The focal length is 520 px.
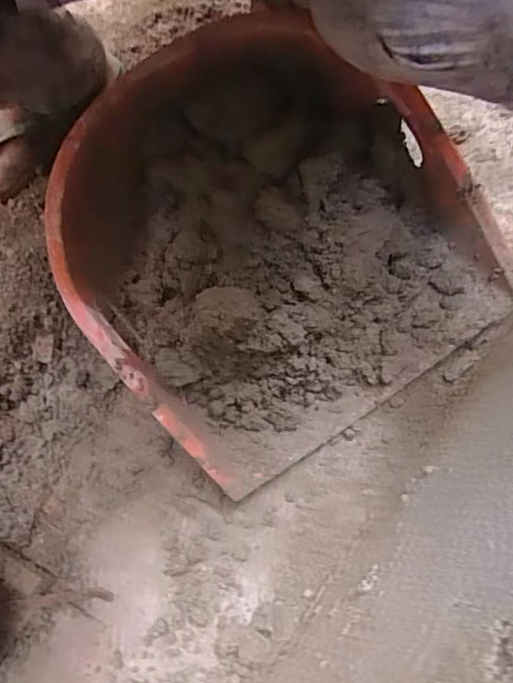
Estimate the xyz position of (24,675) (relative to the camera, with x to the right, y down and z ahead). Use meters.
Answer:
(-0.239, 0.345, 0.498)

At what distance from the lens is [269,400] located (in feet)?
1.791

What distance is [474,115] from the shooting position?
0.706 meters

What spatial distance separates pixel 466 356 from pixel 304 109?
309mm

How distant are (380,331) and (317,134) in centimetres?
21.2

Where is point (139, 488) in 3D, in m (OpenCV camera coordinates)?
(-0.128, 0.163, 0.556)

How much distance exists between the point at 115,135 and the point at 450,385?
446mm

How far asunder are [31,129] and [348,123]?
15.31 inches

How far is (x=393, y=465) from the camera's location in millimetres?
547

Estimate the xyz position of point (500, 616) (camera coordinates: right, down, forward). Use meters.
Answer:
(0.109, 0.123, 0.221)

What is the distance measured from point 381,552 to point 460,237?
34.0 centimetres

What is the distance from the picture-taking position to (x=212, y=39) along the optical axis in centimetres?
57.9

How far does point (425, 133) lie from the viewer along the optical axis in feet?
1.854

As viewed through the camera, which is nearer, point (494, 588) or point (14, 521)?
point (494, 588)

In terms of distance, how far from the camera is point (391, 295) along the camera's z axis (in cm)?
57.2

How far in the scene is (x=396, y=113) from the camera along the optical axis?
1.879 feet

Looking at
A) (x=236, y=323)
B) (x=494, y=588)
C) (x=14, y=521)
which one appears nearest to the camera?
(x=494, y=588)

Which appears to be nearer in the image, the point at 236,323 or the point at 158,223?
the point at 236,323

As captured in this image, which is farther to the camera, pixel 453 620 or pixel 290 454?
pixel 290 454

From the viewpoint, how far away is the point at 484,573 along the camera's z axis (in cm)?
25.7

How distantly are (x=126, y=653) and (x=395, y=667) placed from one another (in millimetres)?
347

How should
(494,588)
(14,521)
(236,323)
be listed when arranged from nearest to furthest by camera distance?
(494,588)
(236,323)
(14,521)

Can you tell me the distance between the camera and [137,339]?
571 millimetres
